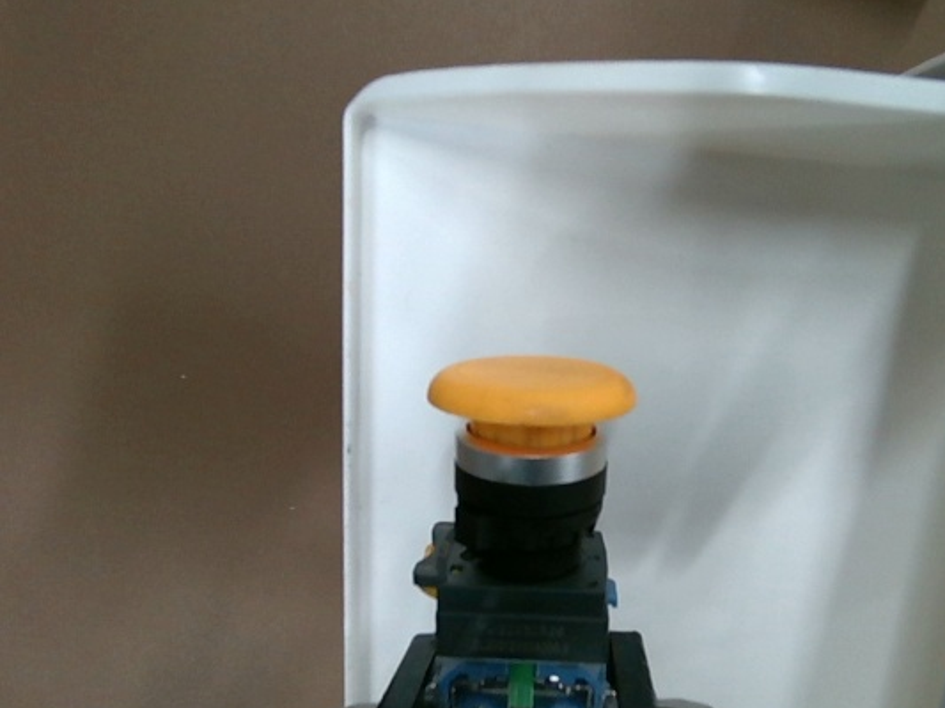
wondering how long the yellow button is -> 39 mm
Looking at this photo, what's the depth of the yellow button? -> 126 mm
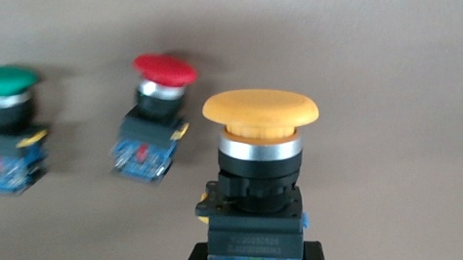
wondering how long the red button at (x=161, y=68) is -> 38 mm
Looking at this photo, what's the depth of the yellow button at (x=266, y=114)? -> 127 mm
